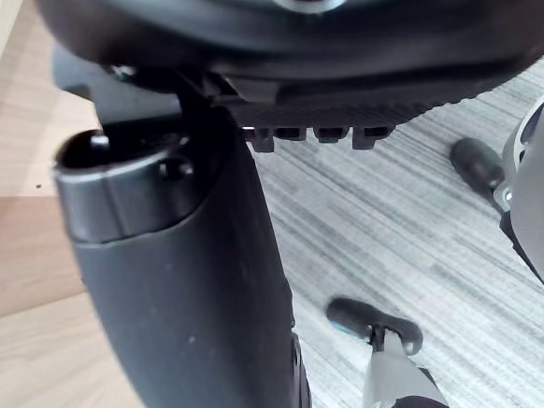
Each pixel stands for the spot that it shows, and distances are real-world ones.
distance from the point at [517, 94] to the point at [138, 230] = 652 millimeters
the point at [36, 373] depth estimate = 439 millimeters
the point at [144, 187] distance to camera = 49 millimeters
